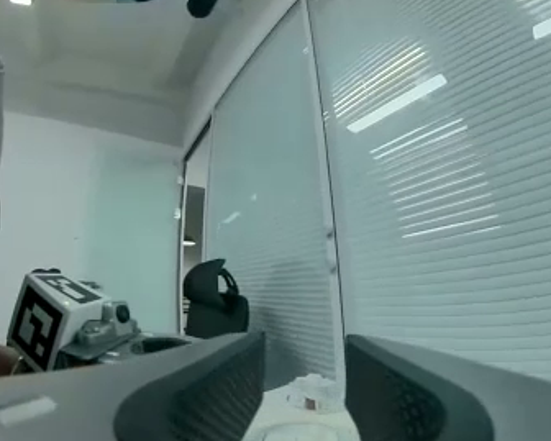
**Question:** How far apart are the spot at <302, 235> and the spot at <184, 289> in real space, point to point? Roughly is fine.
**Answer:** approximately 57cm

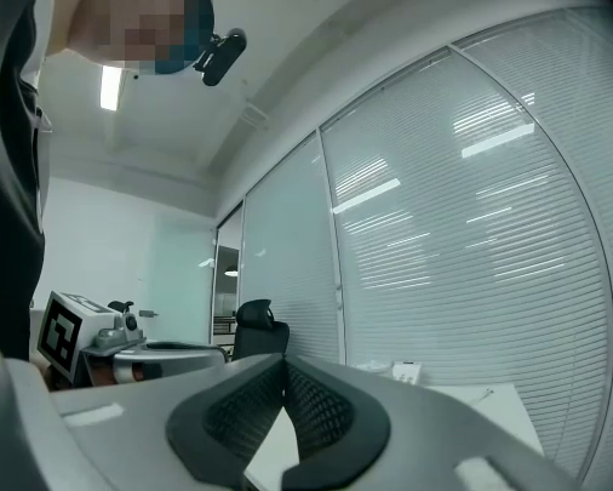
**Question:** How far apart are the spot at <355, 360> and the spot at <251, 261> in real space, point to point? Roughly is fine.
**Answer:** approximately 119cm

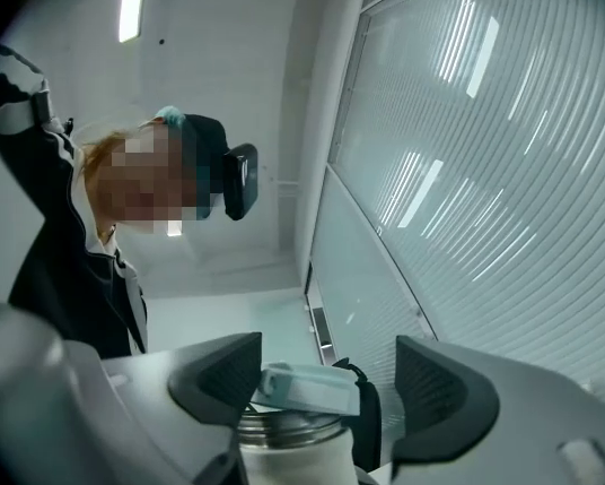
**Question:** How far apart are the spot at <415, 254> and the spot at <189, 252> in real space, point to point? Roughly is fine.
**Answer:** approximately 343cm

